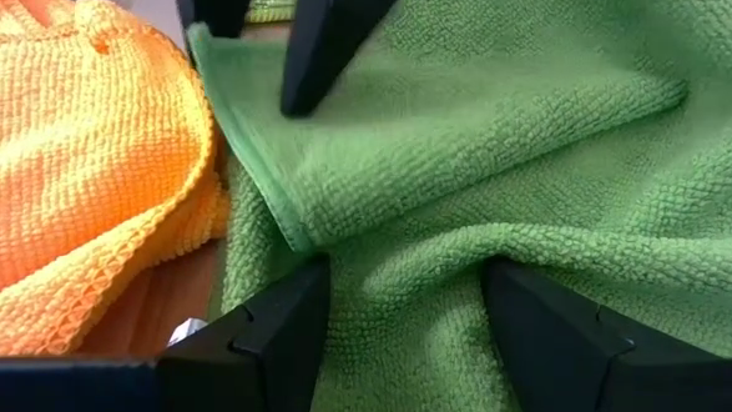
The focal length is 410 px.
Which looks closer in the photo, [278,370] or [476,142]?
[278,370]

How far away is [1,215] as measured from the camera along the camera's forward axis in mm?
88

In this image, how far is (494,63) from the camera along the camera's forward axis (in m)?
0.12

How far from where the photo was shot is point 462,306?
0.327 feet

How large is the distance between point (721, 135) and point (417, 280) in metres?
0.09

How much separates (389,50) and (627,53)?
2.70 inches

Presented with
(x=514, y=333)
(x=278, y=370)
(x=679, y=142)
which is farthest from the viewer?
(x=679, y=142)

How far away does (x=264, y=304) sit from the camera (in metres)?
0.07

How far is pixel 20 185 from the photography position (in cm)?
9.1

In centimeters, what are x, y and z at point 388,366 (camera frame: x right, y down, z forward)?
(0.5, 3.8, 9.6)

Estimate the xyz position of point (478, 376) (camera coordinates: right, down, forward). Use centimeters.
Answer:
(2.6, 3.9, 9.2)

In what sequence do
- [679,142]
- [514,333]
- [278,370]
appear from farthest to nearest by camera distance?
1. [679,142]
2. [514,333]
3. [278,370]

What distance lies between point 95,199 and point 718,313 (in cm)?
14.8

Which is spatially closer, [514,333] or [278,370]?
[278,370]

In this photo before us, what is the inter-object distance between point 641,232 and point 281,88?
10.0cm

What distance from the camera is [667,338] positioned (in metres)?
0.06

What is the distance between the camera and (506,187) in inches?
4.17

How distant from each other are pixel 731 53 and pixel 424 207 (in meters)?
0.09

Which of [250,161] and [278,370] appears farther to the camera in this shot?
[250,161]

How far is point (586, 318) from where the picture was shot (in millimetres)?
69

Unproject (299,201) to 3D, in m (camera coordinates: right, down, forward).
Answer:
(-0.014, -0.001, 0.089)

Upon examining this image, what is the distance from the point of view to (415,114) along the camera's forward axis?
107mm

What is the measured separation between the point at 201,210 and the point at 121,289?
24mm
